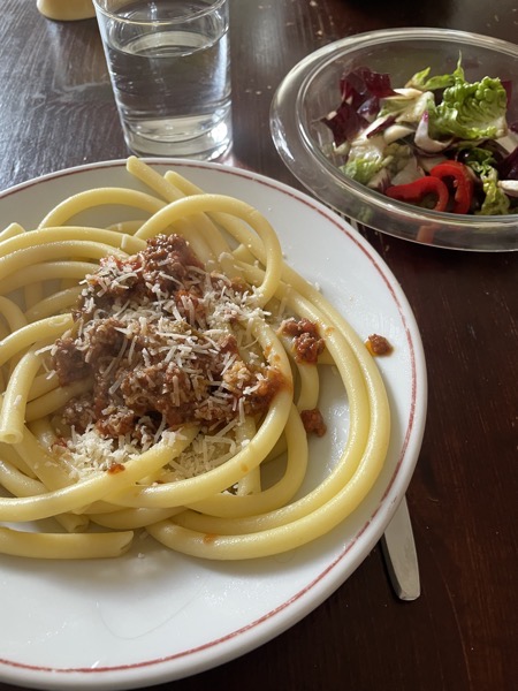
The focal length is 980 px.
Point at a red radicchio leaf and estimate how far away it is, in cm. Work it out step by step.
Position in the image: (358, 103)
Edge pixels: (335, 143), (376, 73)
Apparent span = √((376 − 335)² + (143 − 73)²) = 81 px
True span ≈ 5.7 cm
Depth = focal length × true span / apparent span = 980 × 5.7 / 81 = 69.0 cm
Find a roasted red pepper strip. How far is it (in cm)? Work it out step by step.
Position in the image: (420, 191)
Edge pixels: (386, 190), (448, 192)
Apparent span = √((448 − 386)² + (192 − 190)²) = 62 px
True span ≈ 4.0 cm
Depth = focal length × true span / apparent span = 980 × 4.0 / 62 = 63.2 cm
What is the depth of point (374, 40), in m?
0.723
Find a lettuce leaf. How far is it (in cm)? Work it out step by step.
Position in the image: (471, 111)
Edge pixels: (429, 122), (507, 100)
Apparent span = √((507 − 429)² + (122 − 100)²) = 81 px
True span ≈ 5.4 cm
Depth = focal length × true span / apparent span = 980 × 5.4 / 81 = 65.3 cm
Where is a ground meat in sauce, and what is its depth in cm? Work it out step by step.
Position in the image: (157, 348)
Edge pixels: (81, 302), (265, 410)
Apparent span = √((265 − 81)² + (410 − 302)²) = 213 px
True span ≈ 11.0 cm
Depth = focal length × true span / apparent span = 980 × 11.0 / 213 = 50.6 cm
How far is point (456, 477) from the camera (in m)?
0.520
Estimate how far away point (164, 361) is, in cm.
49.8
